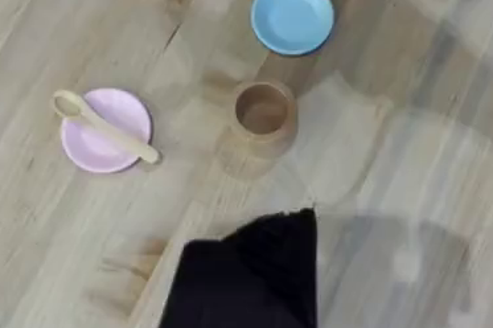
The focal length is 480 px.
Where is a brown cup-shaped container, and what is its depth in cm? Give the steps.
Location: (263, 122)
Endpoints: (231, 119), (296, 119)
Span in the image = 296 - 231 = 65 px
Real span: about 5.3 cm
Depth = focal length * real span / span in the image = 480 * 5.3 / 65 = 39.1 cm
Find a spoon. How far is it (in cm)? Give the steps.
Location: (73, 109)
Endpoints: (53, 96), (158, 153)
Span in the image = sqrt((158 - 53)^2 + (153 - 96)^2) = 119 px
Real span: about 11.4 cm
Depth = focal length * real span / span in the image = 480 * 11.4 / 119 = 46.0 cm
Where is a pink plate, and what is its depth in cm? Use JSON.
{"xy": [93, 152], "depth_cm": 43.7}
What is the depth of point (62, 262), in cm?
42.4
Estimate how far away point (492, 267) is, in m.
0.443
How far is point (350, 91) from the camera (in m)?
0.463
